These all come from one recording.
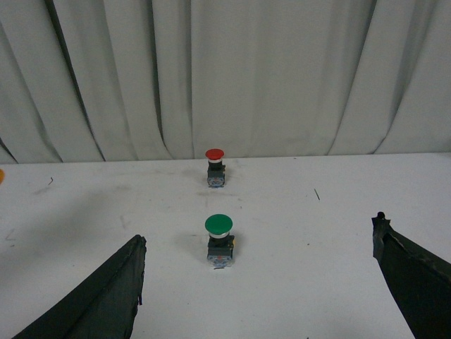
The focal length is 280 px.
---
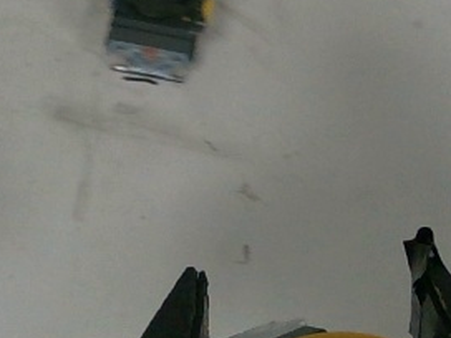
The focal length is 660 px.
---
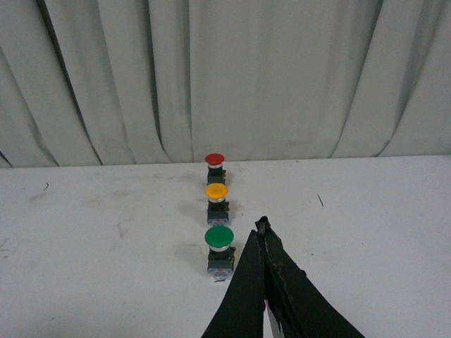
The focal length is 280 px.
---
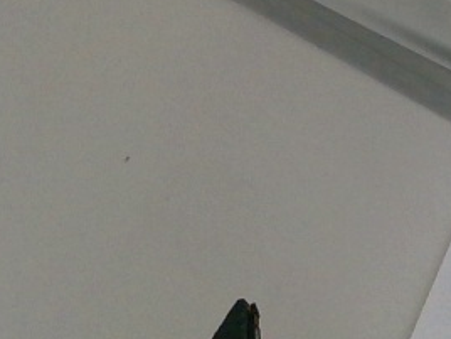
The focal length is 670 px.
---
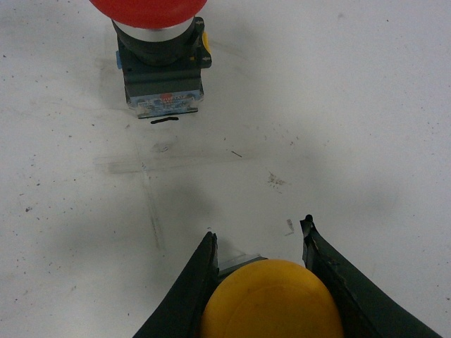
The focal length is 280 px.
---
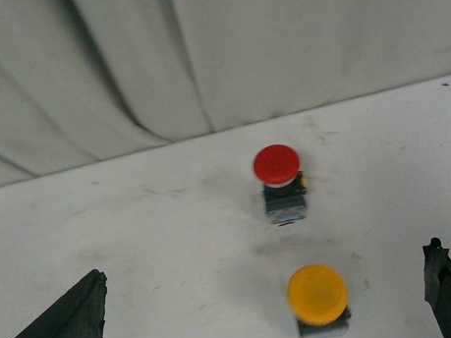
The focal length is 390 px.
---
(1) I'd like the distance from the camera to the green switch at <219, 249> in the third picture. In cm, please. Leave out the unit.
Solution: 35.9
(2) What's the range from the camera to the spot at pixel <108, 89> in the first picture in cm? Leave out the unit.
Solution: 58.8
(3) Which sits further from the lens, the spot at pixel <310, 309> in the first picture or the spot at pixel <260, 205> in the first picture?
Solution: spot at pixel <260, 205> in the first picture
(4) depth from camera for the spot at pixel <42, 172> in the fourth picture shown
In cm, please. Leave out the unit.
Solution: 81.5
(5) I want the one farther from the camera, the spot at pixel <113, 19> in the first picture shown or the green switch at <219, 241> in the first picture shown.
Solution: spot at pixel <113, 19> in the first picture shown
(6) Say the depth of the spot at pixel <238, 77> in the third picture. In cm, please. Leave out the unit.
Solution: 54.4
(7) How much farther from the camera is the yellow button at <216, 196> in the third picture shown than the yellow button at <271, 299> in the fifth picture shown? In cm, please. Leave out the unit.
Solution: 38.0
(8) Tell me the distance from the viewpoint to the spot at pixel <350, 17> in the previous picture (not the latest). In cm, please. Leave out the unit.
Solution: 18.2
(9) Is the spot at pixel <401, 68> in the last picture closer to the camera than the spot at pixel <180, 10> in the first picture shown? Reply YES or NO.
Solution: YES
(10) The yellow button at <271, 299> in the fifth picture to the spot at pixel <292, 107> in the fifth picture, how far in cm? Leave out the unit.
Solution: 12.0
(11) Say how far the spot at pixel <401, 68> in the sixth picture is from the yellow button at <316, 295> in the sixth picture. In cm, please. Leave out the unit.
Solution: 25.6
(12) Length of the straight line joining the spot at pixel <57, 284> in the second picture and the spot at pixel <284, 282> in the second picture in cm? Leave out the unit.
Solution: 8.6
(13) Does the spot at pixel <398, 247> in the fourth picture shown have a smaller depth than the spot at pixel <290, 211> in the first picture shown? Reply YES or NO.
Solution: NO
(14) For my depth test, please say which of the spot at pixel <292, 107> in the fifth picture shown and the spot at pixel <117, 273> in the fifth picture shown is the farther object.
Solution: spot at pixel <292, 107> in the fifth picture shown
